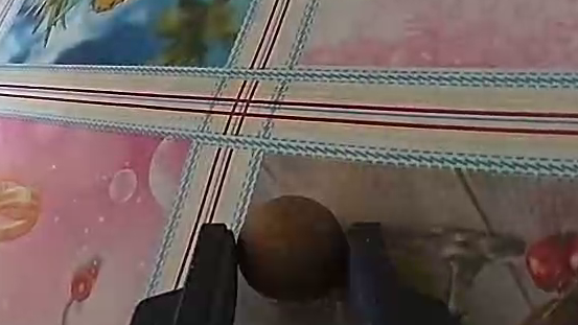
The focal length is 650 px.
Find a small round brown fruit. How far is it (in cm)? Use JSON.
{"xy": [295, 246], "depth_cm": 11.1}
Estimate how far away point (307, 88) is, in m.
0.15
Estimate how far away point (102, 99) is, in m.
0.19
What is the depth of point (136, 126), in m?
0.17
